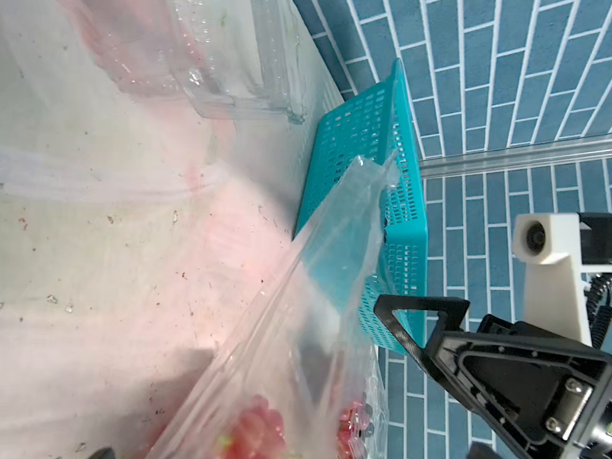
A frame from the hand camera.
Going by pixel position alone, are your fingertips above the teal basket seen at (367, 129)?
No.
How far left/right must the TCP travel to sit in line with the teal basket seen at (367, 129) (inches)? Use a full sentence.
Taken left-right from the claw, the teal basket is located 3.2 in right.
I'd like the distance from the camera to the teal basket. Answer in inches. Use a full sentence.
The teal basket has a depth from the camera of 15.0 in.
